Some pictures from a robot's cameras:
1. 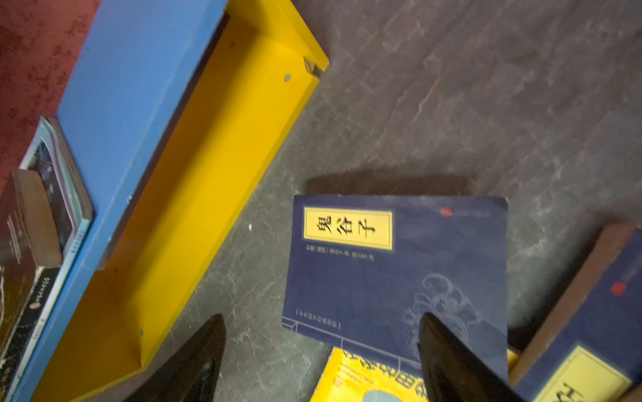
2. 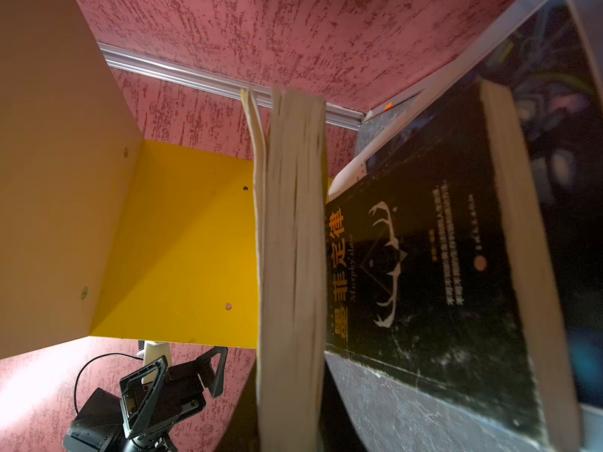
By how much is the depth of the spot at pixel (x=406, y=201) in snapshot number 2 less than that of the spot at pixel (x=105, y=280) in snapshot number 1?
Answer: 25.4 centimetres.
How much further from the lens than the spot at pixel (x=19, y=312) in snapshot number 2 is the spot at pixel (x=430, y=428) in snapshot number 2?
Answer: ~19.3 centimetres.
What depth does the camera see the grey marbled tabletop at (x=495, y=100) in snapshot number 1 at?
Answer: ~20.5 centimetres.
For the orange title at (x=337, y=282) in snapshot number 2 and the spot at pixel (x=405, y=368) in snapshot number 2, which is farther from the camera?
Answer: The orange title at (x=337, y=282) in snapshot number 2.
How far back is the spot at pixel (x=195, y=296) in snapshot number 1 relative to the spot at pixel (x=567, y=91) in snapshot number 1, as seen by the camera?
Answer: ~16.0 centimetres.
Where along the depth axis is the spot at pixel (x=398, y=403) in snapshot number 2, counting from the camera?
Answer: ~39.5 centimetres.
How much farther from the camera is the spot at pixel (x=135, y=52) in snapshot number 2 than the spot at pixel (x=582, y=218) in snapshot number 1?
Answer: 35.9 centimetres.
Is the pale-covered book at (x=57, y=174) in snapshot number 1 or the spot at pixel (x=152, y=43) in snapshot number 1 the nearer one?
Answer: The spot at pixel (x=152, y=43) in snapshot number 1.
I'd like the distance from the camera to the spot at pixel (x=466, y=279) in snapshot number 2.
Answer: ~12.6 centimetres.
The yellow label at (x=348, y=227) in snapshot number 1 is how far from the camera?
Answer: ~22.5 centimetres.
